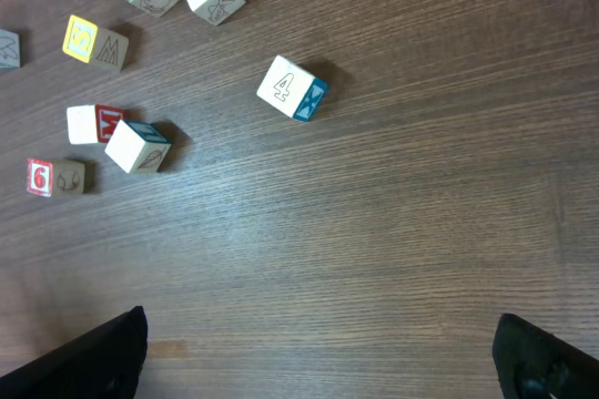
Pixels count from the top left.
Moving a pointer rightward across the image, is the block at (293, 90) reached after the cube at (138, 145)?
yes
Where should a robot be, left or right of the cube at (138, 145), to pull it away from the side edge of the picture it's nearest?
right
